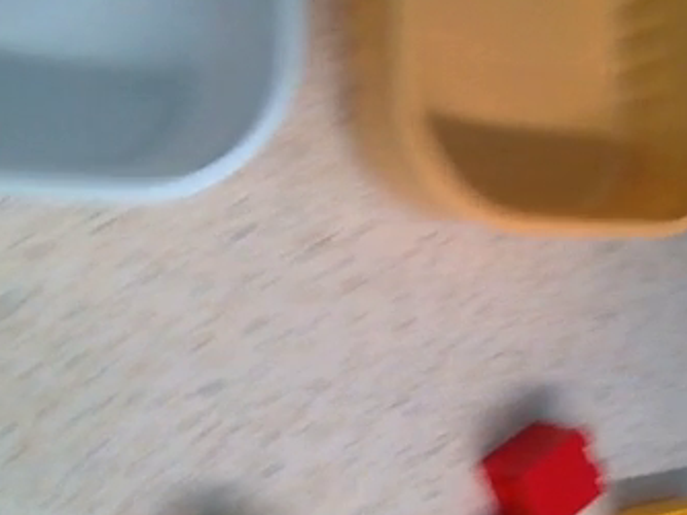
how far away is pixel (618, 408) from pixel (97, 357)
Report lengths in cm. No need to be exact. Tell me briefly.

Close to 24 cm.

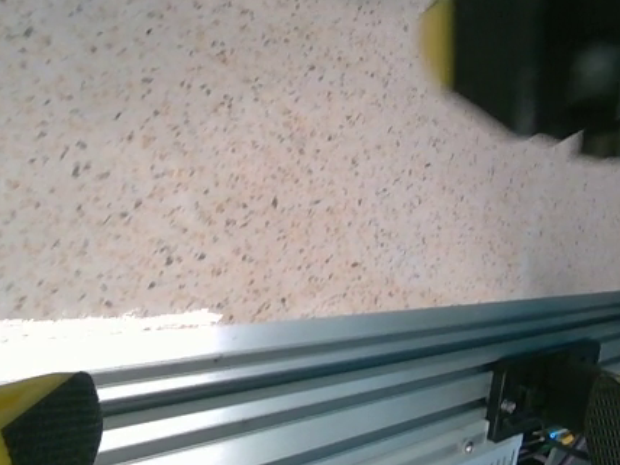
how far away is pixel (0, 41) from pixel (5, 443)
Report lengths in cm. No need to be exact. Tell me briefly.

Close to 17 cm.

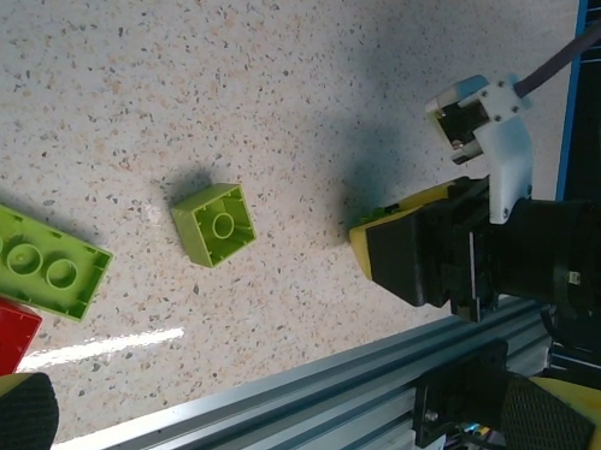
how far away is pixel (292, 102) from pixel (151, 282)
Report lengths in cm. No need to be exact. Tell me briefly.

Close to 14 cm.

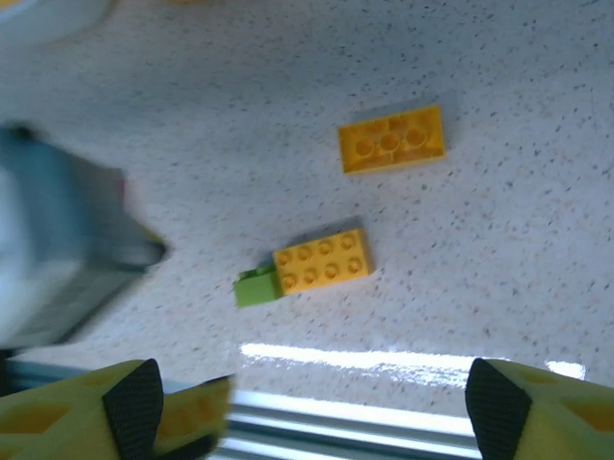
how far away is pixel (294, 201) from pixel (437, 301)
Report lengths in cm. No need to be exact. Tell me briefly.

Close to 12 cm.

